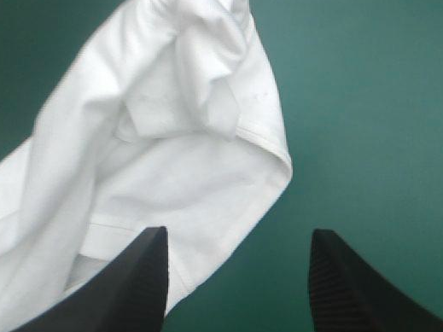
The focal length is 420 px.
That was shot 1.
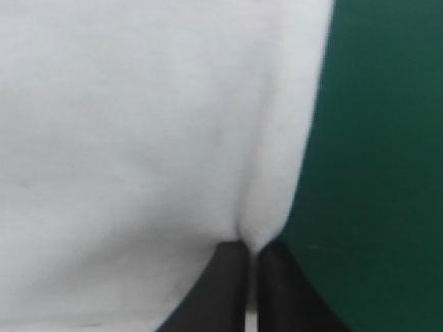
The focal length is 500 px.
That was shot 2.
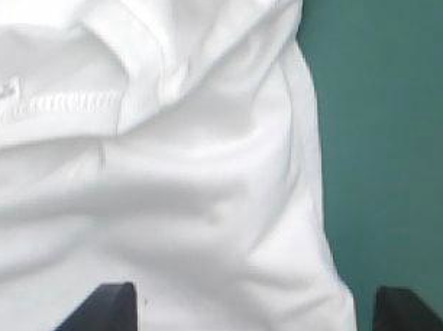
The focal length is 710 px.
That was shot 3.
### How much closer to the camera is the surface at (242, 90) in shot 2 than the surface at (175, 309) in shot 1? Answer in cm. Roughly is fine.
16 centimetres

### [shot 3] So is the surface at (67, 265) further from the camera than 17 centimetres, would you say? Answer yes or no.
yes

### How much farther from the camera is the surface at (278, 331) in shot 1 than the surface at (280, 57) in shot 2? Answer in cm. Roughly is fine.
17 centimetres

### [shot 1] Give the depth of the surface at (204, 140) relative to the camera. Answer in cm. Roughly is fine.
24 centimetres

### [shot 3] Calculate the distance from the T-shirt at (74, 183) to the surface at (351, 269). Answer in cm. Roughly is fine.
13 centimetres

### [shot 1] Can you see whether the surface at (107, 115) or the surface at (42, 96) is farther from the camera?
the surface at (42, 96)

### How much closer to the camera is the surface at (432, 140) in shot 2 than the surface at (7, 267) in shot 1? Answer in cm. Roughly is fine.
15 centimetres

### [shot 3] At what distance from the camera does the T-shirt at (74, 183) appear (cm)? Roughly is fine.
33 centimetres

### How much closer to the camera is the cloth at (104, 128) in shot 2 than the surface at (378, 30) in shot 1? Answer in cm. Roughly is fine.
14 centimetres

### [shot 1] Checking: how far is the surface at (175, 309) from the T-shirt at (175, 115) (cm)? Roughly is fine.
12 centimetres

